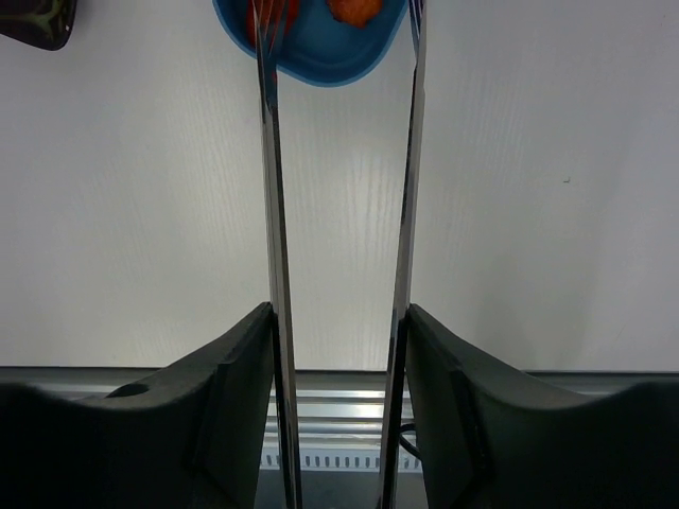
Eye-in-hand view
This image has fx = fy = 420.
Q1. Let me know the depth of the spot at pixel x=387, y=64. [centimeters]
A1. 26.8

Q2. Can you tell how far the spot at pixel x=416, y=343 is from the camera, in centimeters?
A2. 12.2

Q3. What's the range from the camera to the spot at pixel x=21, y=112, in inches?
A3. 11.4

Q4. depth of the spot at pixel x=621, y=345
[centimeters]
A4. 37.6

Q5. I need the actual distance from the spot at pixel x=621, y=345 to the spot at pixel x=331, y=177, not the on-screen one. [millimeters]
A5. 305

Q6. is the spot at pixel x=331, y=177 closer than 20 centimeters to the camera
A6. No

